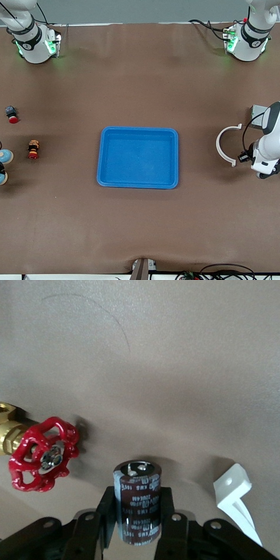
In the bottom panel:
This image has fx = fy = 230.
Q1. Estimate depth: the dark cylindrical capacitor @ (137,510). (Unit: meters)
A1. Depth: 0.134 m.

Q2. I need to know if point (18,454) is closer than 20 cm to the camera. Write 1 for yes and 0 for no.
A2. 1

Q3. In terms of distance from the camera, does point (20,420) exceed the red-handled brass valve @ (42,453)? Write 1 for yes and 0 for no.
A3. 1

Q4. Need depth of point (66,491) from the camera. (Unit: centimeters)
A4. It's roughly 19.0 cm from the lens.

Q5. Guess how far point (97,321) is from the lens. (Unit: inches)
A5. 5.8 in.

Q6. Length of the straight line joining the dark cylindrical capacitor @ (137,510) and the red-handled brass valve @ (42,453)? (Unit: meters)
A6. Estimated: 0.065 m.

